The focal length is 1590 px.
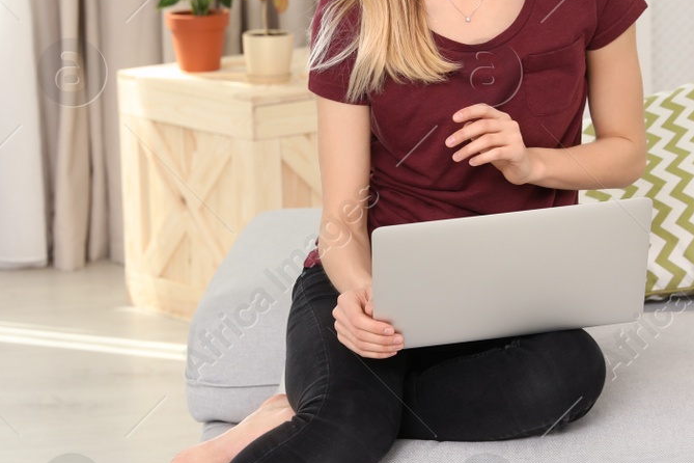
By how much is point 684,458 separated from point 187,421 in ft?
4.26

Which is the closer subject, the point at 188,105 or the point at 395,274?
the point at 395,274

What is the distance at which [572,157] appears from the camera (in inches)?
71.6

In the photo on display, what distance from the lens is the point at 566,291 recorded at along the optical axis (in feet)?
5.56

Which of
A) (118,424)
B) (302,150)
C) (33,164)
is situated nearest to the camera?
(118,424)

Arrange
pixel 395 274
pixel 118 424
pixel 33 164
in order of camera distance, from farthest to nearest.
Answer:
pixel 33 164
pixel 118 424
pixel 395 274

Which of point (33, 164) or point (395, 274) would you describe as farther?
point (33, 164)

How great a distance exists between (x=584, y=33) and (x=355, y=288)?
1.33 ft

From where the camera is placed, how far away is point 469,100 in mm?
1844

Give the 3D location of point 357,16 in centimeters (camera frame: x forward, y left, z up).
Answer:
(188, -1, 25)

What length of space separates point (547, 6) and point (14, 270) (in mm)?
2304

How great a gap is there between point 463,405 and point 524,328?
109 millimetres

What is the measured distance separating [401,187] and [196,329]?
0.37 metres

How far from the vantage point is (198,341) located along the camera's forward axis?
2.06 meters

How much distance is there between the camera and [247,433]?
1843 millimetres

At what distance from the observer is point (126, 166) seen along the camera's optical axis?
353cm

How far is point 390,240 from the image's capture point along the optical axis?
5.25 feet

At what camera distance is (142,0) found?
3744 mm

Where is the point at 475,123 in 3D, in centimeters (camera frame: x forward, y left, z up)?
(171, -14, 12)

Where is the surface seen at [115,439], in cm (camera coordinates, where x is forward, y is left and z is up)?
(269, 39, -35)

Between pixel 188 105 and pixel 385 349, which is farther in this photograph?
pixel 188 105

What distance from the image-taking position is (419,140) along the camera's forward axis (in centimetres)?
186

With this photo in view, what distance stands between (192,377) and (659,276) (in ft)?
2.05
